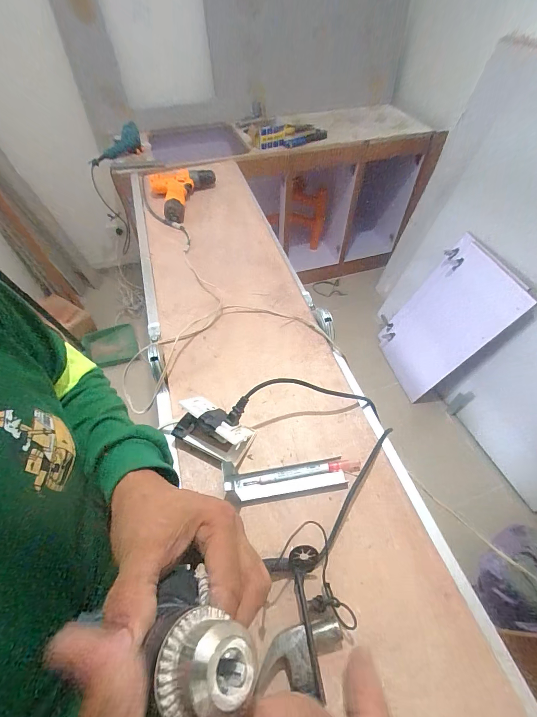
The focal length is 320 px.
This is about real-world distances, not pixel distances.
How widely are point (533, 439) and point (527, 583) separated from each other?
2.075 feet

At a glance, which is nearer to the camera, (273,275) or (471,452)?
(273,275)

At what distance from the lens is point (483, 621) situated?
0.369 metres

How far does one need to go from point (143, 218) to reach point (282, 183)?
103.8cm

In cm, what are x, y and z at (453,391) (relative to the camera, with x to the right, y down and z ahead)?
(86.9, 15.3, 150.1)

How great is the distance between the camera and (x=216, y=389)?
56.2 cm

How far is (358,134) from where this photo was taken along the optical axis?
1485mm

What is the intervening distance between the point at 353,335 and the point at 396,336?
0.265 metres

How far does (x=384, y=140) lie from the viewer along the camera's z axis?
1.441 m

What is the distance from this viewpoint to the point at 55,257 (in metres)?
1.833

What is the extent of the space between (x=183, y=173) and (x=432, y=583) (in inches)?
40.87

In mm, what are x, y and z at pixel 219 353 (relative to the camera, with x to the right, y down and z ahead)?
(-94, -10, 609)

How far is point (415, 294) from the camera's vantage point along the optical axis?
1.582 metres

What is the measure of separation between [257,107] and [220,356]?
1.281 m

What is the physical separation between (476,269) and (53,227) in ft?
6.915

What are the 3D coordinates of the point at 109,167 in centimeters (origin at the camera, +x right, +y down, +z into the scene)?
(-65.1, -78.3, 131.2)

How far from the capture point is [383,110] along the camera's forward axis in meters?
1.547

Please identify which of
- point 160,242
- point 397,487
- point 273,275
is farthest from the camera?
point 160,242

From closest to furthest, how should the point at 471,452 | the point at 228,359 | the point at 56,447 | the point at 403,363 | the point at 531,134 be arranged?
the point at 56,447
the point at 228,359
the point at 531,134
the point at 471,452
the point at 403,363

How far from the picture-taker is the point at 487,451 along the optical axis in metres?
1.431

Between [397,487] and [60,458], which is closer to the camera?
[60,458]

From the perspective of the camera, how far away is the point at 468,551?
101.1 cm

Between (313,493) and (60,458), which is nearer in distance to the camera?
(60,458)
